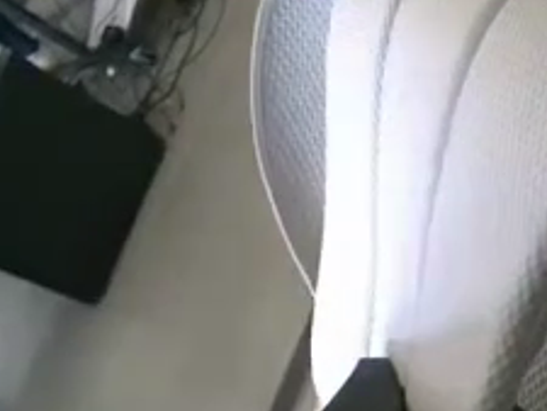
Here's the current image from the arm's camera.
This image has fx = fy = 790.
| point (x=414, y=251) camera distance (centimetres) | 9 |
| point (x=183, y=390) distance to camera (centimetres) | 205 |
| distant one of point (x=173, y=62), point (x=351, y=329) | point (x=173, y=62) |
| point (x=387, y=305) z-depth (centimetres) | 10 |
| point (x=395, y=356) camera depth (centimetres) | 9 |
